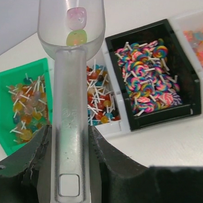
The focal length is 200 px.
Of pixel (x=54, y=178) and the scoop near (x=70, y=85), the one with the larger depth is the scoop near (x=70, y=85).
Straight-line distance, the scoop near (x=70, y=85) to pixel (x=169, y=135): 291 millimetres.
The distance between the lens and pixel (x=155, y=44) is 417 millimetres.
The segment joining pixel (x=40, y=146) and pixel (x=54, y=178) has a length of 32 millimetres.
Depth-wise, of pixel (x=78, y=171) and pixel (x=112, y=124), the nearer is pixel (x=78, y=171).
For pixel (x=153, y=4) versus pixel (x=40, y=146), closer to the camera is pixel (x=40, y=146).
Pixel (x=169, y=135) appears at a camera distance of 383 millimetres.
